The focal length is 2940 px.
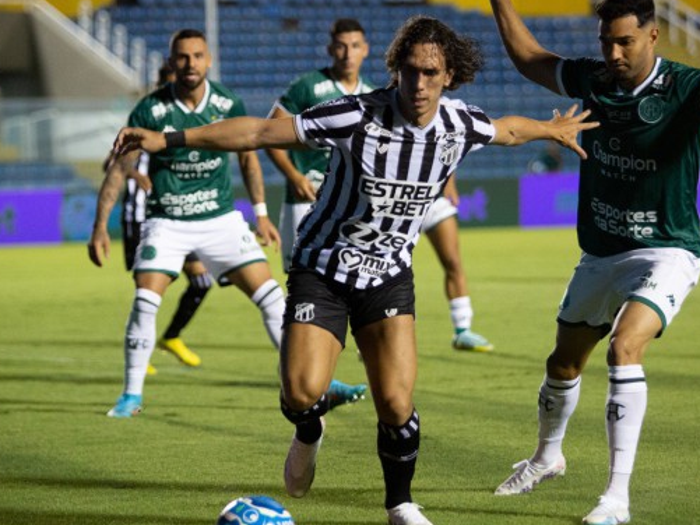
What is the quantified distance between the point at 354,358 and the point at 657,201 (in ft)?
33.2

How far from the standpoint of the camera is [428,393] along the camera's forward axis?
733 inches

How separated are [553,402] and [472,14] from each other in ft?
195

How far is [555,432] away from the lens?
12.8m

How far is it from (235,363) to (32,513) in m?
9.88

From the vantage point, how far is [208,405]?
18.1 m

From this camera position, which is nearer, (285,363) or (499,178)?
(285,363)

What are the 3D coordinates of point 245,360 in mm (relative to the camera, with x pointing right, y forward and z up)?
(-796, 22326, -748)

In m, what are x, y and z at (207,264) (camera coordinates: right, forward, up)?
(-0.89, 18.37, -0.01)

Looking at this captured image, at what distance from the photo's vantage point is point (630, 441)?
1160cm

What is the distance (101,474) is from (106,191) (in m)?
3.22

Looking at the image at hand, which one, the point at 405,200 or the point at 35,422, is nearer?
the point at 405,200

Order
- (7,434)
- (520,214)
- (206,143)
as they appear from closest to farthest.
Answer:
(206,143) < (7,434) < (520,214)

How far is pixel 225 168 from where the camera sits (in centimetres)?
1845

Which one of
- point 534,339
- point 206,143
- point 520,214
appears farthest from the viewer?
point 520,214

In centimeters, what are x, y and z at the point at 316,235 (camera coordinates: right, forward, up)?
(-14, 1199, 11)

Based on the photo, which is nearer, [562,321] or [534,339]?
[562,321]

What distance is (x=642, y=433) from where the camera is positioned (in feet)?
50.1

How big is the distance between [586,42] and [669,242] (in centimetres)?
5913

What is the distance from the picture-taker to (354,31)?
65.2 ft

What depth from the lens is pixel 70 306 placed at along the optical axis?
102 feet

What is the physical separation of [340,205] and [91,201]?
40885 mm

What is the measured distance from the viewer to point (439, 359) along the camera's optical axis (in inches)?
860
